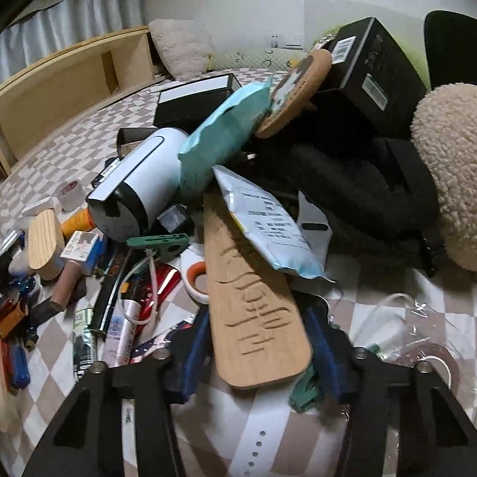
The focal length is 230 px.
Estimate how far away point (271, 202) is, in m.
0.152
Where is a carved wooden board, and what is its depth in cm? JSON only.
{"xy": [261, 345], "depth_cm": 9.4}
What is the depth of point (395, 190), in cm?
11.9
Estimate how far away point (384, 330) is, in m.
0.124
